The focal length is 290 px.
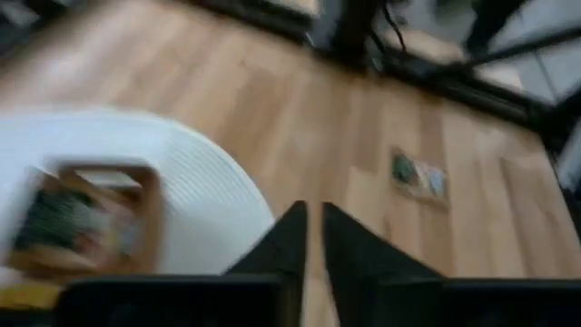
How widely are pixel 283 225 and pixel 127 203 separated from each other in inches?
7.73

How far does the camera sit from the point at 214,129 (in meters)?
0.34

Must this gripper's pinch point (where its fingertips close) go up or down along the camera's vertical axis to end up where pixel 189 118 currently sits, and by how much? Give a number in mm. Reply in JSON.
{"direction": "up", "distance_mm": 75}

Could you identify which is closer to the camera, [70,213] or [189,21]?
[70,213]

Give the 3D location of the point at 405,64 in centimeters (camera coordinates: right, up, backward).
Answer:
(18.0, 16.2, -46.8)

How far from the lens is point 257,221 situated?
292mm

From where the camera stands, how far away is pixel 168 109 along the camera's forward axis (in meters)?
0.34

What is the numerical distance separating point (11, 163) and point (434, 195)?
0.45 metres

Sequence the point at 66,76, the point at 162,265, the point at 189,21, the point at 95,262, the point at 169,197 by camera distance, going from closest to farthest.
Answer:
the point at 95,262 < the point at 162,265 < the point at 169,197 < the point at 66,76 < the point at 189,21

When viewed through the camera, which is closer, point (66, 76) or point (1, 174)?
point (1, 174)

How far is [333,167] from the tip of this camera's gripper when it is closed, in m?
0.24

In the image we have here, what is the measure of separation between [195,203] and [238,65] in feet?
0.71

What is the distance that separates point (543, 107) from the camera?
0.48 metres

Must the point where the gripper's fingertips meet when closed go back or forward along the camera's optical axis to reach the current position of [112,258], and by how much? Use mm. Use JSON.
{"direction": "forward", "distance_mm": 97}

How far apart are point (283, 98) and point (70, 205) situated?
0.877ft

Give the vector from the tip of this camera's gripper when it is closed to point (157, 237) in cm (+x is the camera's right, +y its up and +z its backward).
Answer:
(-11.5, -3.6, -11.6)

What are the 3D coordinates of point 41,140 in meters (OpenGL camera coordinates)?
(-0.245, 0.025, -0.283)

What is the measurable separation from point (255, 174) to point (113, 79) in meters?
0.21

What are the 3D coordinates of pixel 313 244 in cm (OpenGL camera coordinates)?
(2.1, -7.8, -29.3)

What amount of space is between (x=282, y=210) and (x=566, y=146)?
0.46m

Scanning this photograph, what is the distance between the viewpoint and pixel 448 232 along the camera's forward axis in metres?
0.34

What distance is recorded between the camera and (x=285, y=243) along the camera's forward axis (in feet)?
0.23

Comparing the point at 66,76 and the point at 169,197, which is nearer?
the point at 169,197

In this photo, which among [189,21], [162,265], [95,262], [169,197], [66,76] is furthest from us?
[189,21]

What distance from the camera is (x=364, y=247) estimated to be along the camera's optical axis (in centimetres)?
7.1

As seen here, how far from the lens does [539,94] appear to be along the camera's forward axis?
501mm

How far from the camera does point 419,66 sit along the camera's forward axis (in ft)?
1.55
